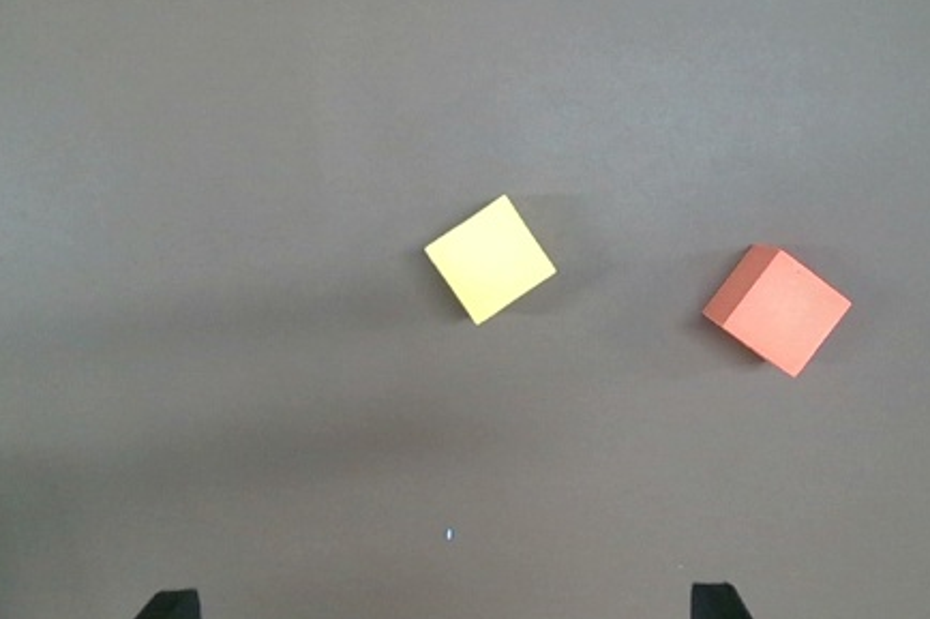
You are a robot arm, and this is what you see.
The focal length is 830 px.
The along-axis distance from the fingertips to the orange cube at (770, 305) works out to 37.6 cm.
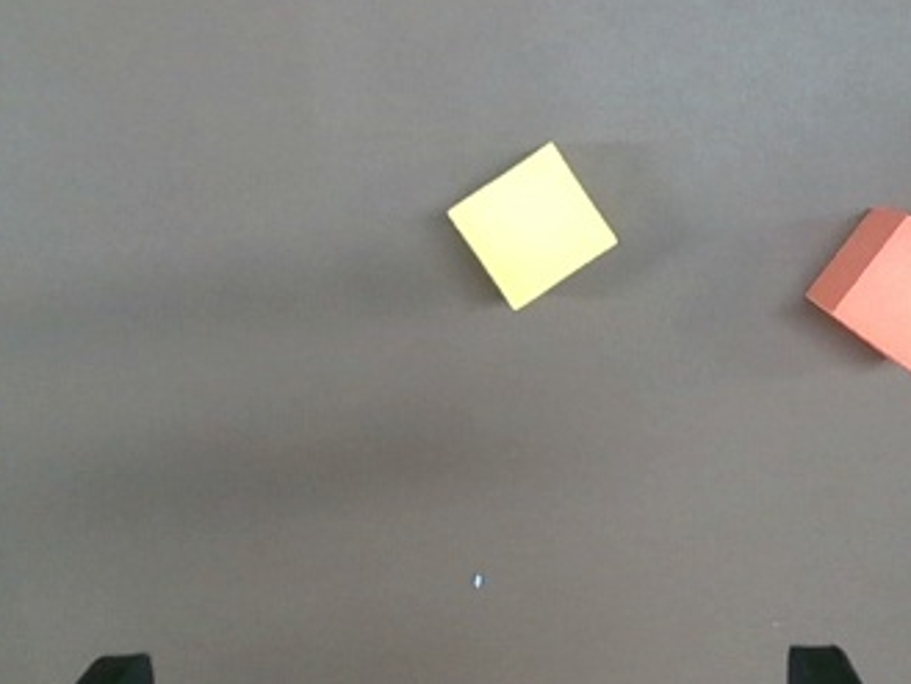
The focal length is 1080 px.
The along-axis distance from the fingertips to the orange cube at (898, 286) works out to 37.5 cm.
